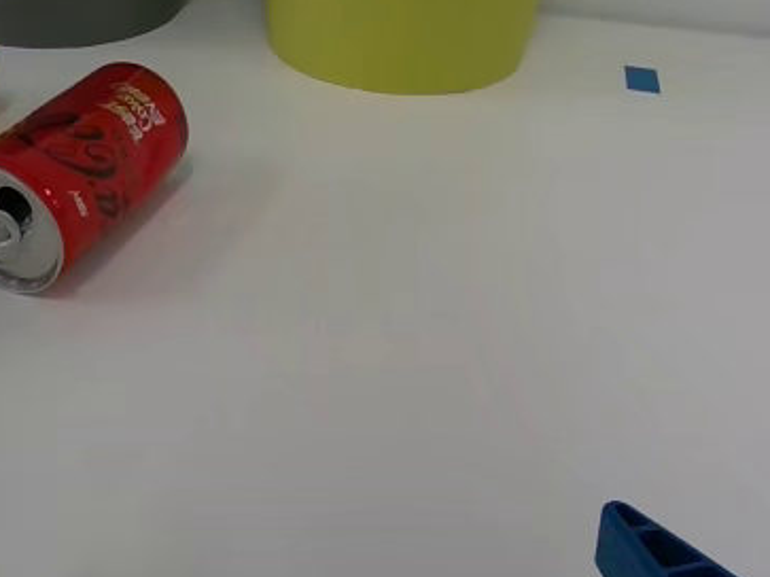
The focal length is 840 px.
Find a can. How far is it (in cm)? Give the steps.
Pixel: (64, 170)
Edge pixels: (22, 119), (111, 230)
Span in the image = √((111 − 22)² + (230 − 119)²) = 142 px
Real span ≈ 5.1 cm
Distance from the camera = focal length × real span ÷ span in the image = 840 × 5.1 ÷ 142 = 30.2 cm
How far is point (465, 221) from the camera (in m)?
0.359
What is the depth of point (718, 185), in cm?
39.4
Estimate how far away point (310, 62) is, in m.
0.475
